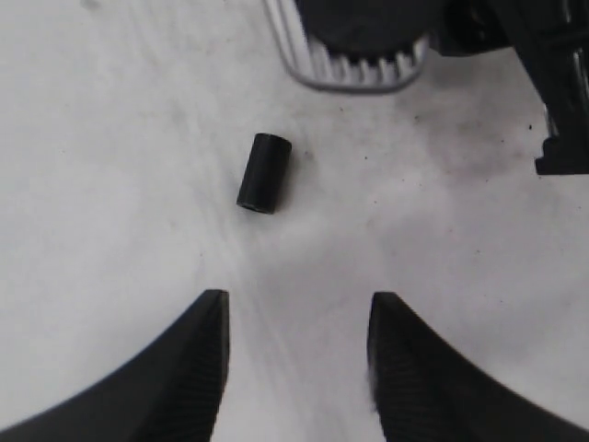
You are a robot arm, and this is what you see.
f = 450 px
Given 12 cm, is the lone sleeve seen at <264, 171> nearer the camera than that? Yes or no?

No

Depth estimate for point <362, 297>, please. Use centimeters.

20.7 cm

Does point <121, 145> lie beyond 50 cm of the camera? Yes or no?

No

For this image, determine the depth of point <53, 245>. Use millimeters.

206 mm

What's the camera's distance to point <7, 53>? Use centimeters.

21.6 cm

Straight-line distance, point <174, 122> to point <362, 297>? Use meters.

0.119 m

